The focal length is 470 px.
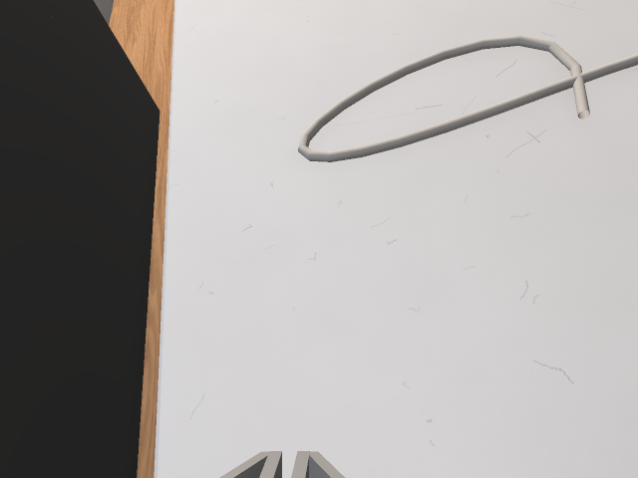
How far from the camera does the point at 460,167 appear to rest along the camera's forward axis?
0.164m

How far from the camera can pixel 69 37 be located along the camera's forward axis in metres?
0.905

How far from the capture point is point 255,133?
0.646ft

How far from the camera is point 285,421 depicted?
0.412 feet

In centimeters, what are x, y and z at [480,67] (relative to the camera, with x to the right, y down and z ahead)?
(6.9, -7.3, 19.3)

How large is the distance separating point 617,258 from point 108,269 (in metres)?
0.823

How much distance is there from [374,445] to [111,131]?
0.995 metres

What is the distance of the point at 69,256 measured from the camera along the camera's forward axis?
725 mm

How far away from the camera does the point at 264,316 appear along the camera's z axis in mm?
146

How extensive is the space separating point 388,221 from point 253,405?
0.234 feet

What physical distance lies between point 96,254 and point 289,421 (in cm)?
76.3

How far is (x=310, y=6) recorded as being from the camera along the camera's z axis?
0.249m

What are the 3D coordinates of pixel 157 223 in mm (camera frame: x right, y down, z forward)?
(-354, -34, 1054)

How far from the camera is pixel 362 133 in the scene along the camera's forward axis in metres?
0.184

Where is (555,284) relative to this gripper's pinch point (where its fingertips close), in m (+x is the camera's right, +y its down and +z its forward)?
(0.074, -0.031, 0.039)

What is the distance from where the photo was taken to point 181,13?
0.888ft

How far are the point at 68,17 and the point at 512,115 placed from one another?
0.999 metres

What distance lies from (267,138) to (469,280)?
101 mm

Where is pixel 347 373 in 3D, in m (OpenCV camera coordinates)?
(0.008, 0.037, 0.129)
